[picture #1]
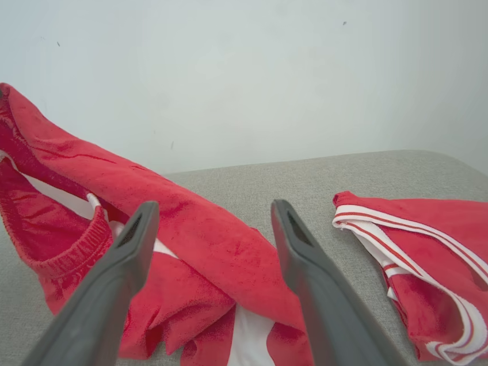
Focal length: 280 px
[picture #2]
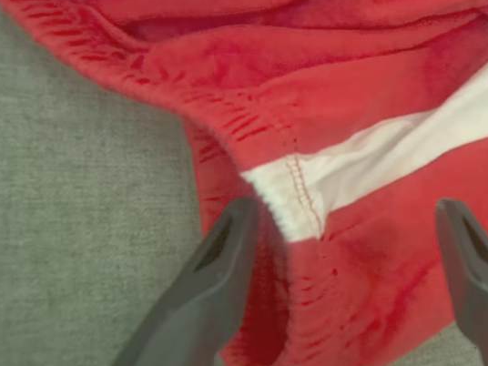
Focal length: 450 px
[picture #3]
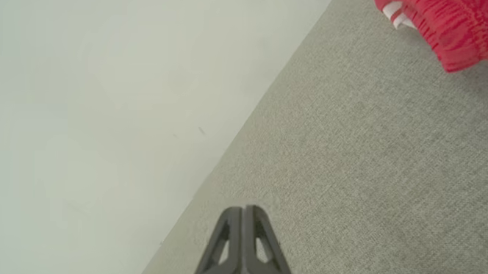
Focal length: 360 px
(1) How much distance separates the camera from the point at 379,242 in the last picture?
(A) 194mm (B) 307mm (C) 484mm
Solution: (A)
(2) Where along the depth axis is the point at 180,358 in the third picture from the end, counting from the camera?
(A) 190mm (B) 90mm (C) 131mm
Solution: (A)
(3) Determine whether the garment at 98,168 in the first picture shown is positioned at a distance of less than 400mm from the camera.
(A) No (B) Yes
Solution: (B)
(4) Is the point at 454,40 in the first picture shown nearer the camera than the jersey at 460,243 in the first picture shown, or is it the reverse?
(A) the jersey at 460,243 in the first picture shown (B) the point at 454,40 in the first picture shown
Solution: (A)
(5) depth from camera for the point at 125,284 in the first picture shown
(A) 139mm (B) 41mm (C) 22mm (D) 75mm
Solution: (D)
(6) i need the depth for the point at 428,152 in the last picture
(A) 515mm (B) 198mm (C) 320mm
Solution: (B)
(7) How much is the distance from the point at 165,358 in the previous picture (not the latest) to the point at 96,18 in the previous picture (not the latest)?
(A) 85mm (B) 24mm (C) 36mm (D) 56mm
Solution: (A)
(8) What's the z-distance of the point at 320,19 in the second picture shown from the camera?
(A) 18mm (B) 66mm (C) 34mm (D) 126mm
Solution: (D)
